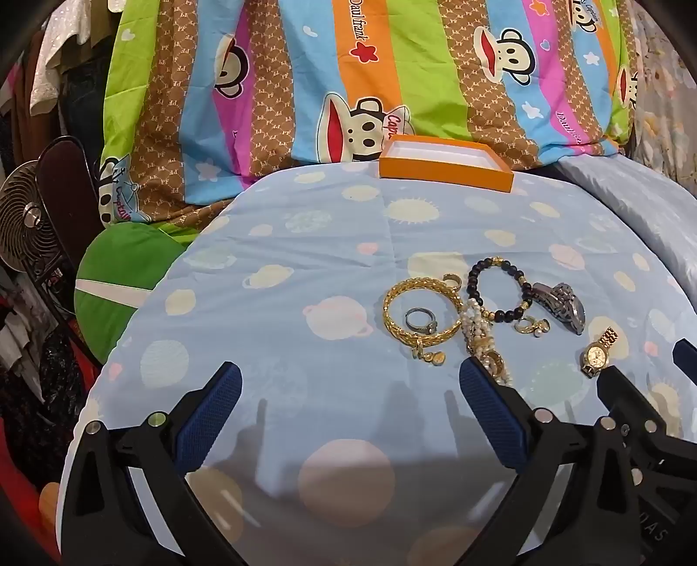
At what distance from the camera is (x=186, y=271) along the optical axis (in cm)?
24.6

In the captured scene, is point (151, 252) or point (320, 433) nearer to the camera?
point (320, 433)

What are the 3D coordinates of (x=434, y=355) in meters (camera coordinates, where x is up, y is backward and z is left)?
(-0.044, -0.153, -0.053)

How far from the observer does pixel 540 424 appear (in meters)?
0.056

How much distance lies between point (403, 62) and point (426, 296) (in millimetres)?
582

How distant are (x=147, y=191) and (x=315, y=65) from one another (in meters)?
0.444

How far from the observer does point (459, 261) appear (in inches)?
8.57

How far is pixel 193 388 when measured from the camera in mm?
146

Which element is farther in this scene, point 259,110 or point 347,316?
point 259,110

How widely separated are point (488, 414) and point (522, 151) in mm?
577

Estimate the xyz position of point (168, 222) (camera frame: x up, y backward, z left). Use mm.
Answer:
(130, -469, 385)

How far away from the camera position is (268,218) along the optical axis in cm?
31.1

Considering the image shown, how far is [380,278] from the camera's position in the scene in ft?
0.693

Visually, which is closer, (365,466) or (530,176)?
(365,466)

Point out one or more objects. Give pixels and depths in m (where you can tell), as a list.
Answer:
- striped cartoon-monkey quilt [349, 79]: 0.452 m
- gold watch [599, 351]
- pearl strand [482, 340]
- open orange box [444, 163]: 0.339 m
- gold chain bracelet [421, 317]
- black bead bracelet [499, 290]

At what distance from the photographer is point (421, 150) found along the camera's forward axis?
1.614ft

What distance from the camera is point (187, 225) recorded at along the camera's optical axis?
496 millimetres

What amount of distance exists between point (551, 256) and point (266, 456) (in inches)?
11.39
